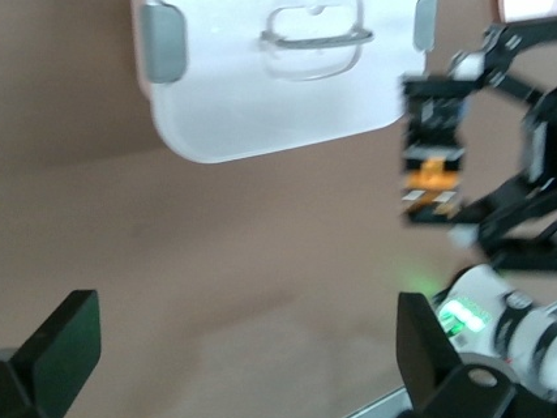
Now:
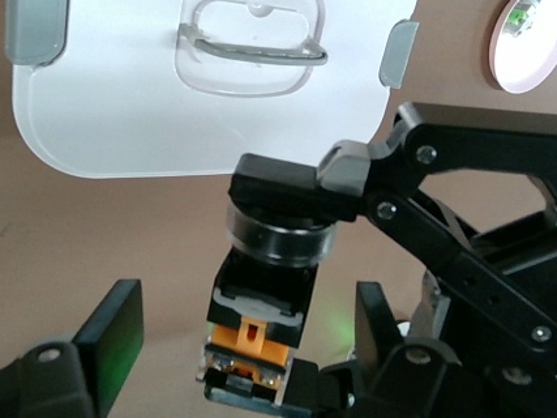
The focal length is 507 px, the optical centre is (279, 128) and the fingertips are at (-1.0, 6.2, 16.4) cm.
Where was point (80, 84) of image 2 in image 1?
[201, 90]
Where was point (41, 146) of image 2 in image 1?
[179, 143]
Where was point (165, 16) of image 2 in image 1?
[250, 28]
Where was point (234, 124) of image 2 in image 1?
[311, 102]
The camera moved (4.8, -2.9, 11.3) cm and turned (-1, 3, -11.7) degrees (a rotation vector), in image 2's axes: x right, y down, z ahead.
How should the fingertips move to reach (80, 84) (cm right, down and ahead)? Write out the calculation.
Same point in image 1: (201, 90)
Lens distortion: small
Without the rotation = (201, 90) rotated by (1, -3, 11.7) degrees = (184, 63)
Disparity in x = 184 − 80 = 104 px
Pixels from centre = 184 − 279 = -95 px
Depth = (focal length × move right − pixels from centre × move ahead) ÷ disparity = (507 × 4.8 − (-95) × 11.3) ÷ 104 = (2433.6 − (-1073.5)) ÷ 104 = 3507.1 ÷ 104 = 33.7 cm
Right of the camera = (x − centre x) × depth ÷ focal length = (80 − 279) × 33.7 ÷ 507 = -13.2 cm
Down from the camera = (y − centre y) × depth ÷ focal length = (84 − 128) × 33.7 ÷ 507 = -2.9 cm
From the fingertips = (right, down, depth) − fingertips = (-13.2, -2.9, 33.7) − (-1.0, 6.2, 16.4) = (-12.2, -9.1, 17.3) cm
Is that point where the fingertips would close? no
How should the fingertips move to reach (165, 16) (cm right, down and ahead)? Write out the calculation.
Same point in image 1: (250, 28)
Lens distortion: small
Without the rotation = (250, 28) rotated by (1, -3, 11.7) degrees = (245, 12)
Disparity in x = 245 − 165 = 80 px
Pixels from centre = 245 − 279 = -34 px
Depth = (focal length × move right − pixels from centre × move ahead) ÷ disparity = (507 × 4.8 − (-34) × 11.3) ÷ 80 = (2433.6 − (-384.2)) ÷ 80 = 2817.8 ÷ 80 = 35.2 cm
Right of the camera = (x − centre x) × depth ÷ focal length = (165 − 279) × 35.2 ÷ 507 = -7.9 cm
Down from the camera = (y − centre y) × depth ÷ focal length = (16 − 128) × 35.2 ÷ 507 = -7.8 cm
From the fingertips = (right, down, depth) − fingertips = (-7.9, -7.8, 35.2) − (-1.0, 6.2, 16.4) = (-6.9, -14.0, 18.8) cm
Is that point where the fingertips would close? no
